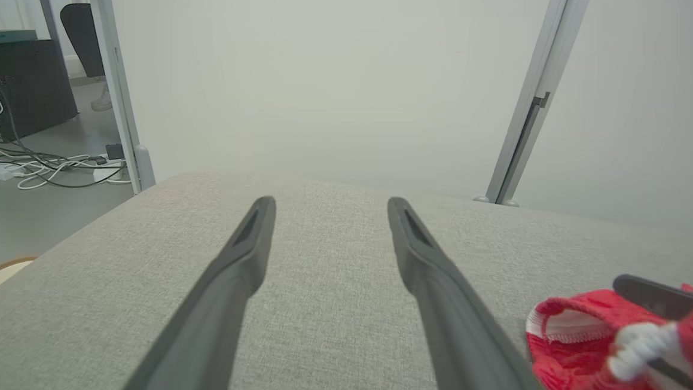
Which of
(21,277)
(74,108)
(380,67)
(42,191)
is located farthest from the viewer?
(74,108)

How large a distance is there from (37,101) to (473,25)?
6.582ft

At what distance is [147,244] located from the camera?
0.297m

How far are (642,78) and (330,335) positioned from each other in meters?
0.764

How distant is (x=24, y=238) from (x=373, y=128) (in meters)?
1.047

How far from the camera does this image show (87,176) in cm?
109.3

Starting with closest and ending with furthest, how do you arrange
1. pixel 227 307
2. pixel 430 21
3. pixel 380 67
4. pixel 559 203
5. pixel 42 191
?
pixel 227 307, pixel 430 21, pixel 380 67, pixel 559 203, pixel 42 191

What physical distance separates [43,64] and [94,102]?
1.362 feet

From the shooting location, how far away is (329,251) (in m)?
0.301

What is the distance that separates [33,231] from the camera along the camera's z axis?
81.5 cm

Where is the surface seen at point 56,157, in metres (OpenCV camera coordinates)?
(-1.249, -0.162, 1.177)

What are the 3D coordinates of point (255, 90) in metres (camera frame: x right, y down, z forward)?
(-0.222, -0.254, 0.696)

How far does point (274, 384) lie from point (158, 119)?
825 mm

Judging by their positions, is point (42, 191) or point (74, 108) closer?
point (42, 191)

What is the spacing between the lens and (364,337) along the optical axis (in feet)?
0.722

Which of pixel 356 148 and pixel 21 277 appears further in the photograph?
pixel 356 148

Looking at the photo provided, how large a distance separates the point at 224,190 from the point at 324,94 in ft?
1.204

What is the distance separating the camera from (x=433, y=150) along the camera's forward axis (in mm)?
691

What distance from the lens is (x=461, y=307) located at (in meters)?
0.065

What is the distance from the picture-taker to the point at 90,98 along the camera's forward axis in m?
1.967

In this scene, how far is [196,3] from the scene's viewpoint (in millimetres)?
622

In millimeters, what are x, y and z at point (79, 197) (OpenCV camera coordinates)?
(-950, 9, 989)

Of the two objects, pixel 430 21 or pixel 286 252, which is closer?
pixel 286 252
